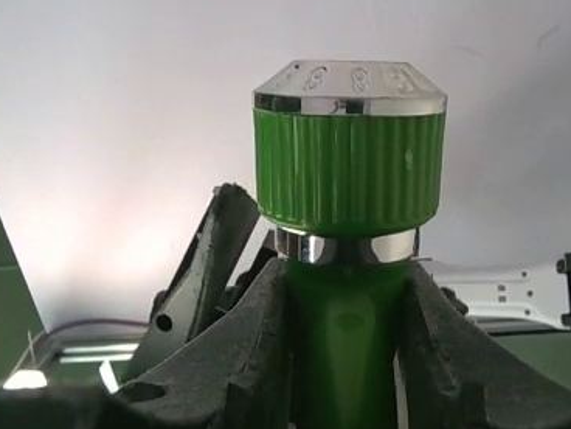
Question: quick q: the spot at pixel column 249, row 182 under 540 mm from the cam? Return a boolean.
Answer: False

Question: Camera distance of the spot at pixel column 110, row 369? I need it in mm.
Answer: Approximately 987 mm.

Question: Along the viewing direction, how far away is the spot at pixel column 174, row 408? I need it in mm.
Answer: Approximately 68 mm.

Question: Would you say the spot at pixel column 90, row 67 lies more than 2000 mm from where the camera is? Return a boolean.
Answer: False

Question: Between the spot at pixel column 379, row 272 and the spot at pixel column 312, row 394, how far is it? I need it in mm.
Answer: Approximately 26 mm.

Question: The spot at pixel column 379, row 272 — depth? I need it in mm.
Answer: Approximately 113 mm.

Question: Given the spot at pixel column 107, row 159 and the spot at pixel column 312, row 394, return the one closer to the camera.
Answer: The spot at pixel column 312, row 394.

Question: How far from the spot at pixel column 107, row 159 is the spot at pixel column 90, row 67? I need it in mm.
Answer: Approximately 130 mm.

